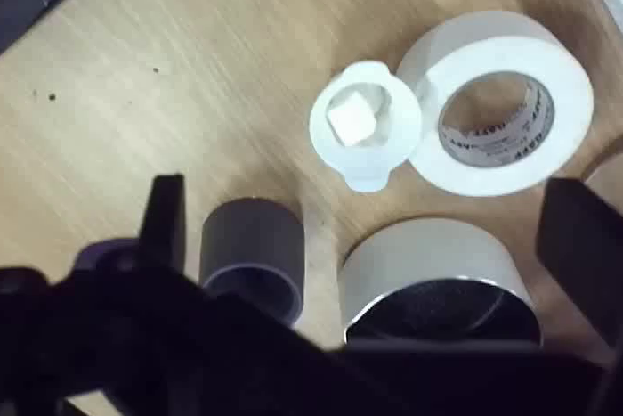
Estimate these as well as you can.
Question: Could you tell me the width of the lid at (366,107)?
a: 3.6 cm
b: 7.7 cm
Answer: b

